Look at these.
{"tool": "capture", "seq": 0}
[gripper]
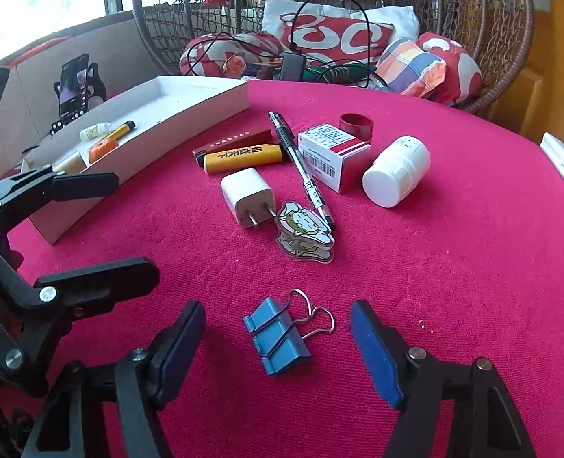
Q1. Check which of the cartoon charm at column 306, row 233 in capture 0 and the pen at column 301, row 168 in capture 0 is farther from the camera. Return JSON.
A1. {"answer": "pen"}

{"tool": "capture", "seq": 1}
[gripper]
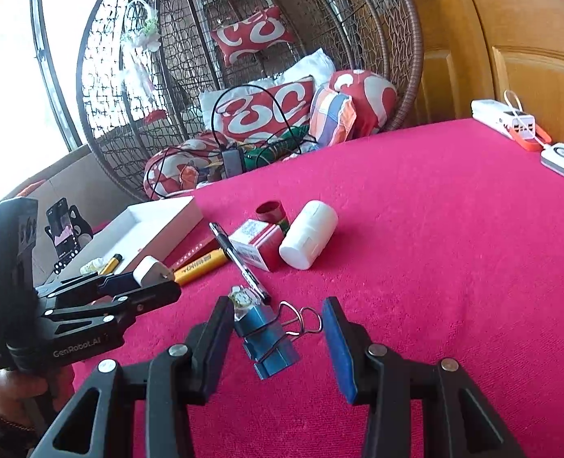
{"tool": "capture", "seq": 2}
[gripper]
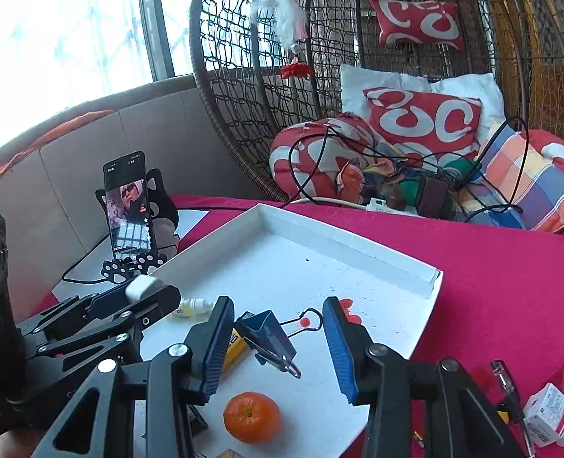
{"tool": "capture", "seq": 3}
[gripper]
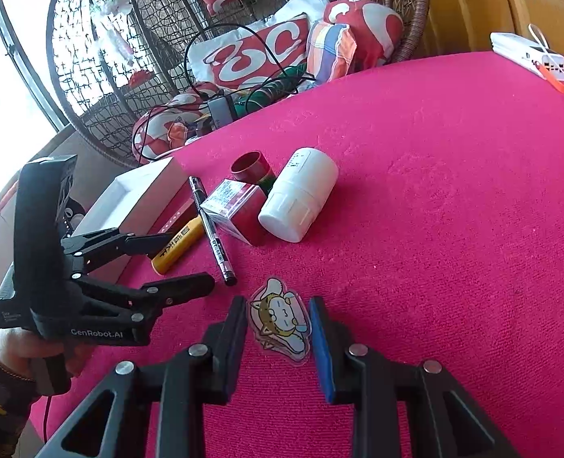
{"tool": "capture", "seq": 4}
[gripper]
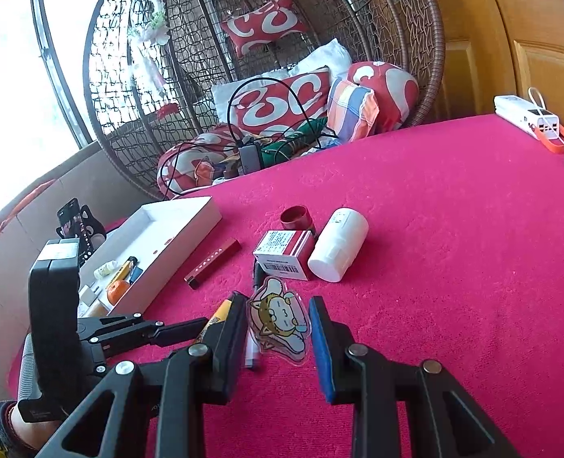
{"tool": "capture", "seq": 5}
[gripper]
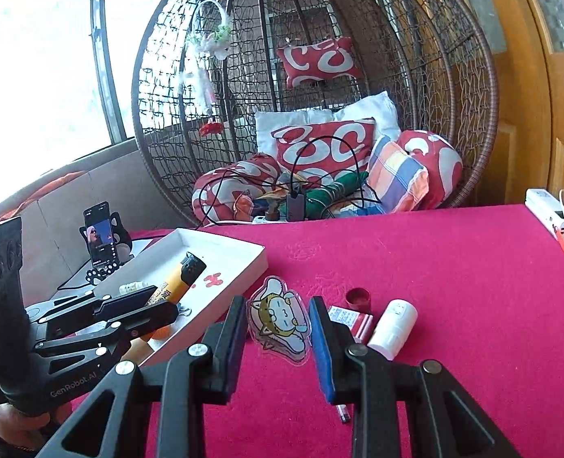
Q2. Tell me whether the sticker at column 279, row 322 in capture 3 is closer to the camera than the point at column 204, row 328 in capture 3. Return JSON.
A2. {"answer": true}

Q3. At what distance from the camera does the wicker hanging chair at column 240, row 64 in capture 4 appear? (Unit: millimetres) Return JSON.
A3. {"answer_mm": 919}

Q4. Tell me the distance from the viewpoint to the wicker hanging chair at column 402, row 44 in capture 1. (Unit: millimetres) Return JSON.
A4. {"answer_mm": 434}

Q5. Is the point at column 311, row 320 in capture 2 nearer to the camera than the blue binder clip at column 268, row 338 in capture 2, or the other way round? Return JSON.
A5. {"answer": "blue binder clip at column 268, row 338 in capture 2"}

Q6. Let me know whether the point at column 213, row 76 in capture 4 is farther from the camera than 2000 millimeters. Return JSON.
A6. {"answer": false}

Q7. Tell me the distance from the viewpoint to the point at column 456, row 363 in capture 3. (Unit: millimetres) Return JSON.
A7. {"answer_mm": 77}

